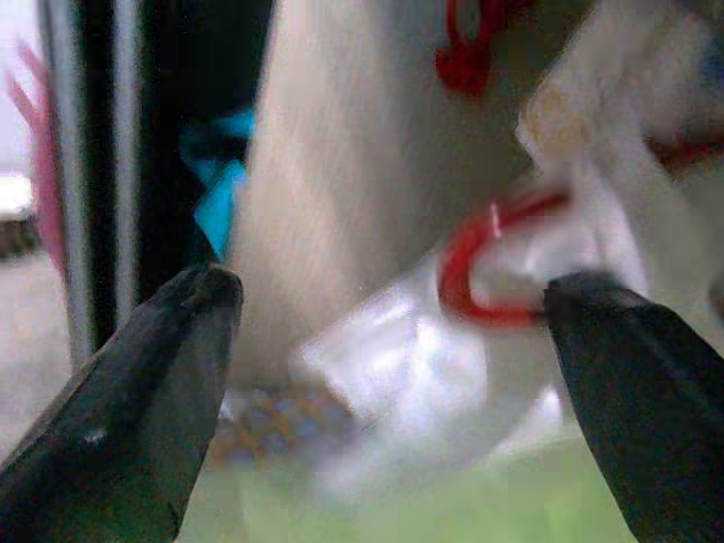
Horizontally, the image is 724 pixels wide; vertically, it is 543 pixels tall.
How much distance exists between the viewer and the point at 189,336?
0.233ft

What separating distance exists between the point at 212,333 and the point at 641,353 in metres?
0.07

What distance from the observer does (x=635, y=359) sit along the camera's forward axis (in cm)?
7.2

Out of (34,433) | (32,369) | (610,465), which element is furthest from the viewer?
(32,369)

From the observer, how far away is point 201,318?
0.249ft

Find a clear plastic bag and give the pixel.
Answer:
(395, 351)

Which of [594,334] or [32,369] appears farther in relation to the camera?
[32,369]

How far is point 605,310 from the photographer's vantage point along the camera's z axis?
0.08m

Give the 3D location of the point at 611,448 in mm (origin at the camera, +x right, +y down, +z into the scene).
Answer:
(42, 30, 80)

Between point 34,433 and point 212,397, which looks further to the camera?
point 212,397

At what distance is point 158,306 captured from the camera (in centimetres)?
7.6

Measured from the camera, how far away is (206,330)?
78 millimetres

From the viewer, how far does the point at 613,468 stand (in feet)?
0.26

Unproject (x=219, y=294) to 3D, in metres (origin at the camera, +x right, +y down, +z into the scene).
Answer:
(-0.026, 0.004, 0.085)

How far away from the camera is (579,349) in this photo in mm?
89

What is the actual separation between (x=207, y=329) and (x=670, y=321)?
0.07 metres

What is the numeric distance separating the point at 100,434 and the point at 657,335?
0.08 m
